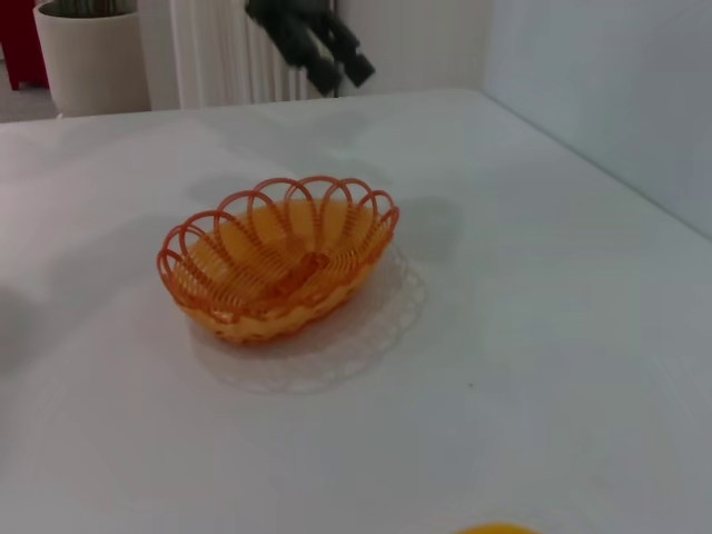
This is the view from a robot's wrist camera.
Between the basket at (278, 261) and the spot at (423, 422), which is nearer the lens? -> the spot at (423, 422)
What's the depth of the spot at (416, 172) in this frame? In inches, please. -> approx. 24.6 in
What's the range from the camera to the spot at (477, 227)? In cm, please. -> approx. 53.8 cm
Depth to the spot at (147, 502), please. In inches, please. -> approx. 12.0 in
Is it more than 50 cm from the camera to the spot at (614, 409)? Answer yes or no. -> no
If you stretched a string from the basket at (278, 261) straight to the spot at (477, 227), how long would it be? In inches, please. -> approx. 6.6 in
